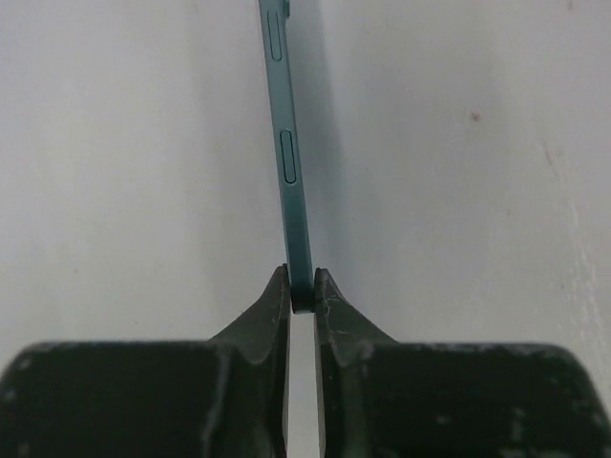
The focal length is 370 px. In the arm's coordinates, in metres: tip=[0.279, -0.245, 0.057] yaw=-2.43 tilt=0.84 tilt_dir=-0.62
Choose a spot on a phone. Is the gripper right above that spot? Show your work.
Phone: at (277, 33)
Where the gripper would land: (328, 254)
Offset right in the image ~ -0.005 m
Offset up in the image ~ 0.088 m
Image right, in the arm's axes = (cos(yaw), sin(yaw)) = (cos(-2.43), sin(-2.43)) = (-0.757, -0.653)
Image up, in the arm's axes = (-sin(yaw), cos(yaw)) = (0.653, -0.757)
Move = offset right * image right + offset up * image up = -0.005 * (-0.757, -0.653) + 0.088 * (0.653, -0.757) = (0.061, -0.063) m
New position = tip + move = (0.279, -0.245) + (0.061, -0.063) = (0.340, -0.308) m
Distance to move = sqrt(0.061**2 + (-0.063)**2) = 0.088 m
Lined up (within 0.02 m)? 0.088 >= 0.02, so no
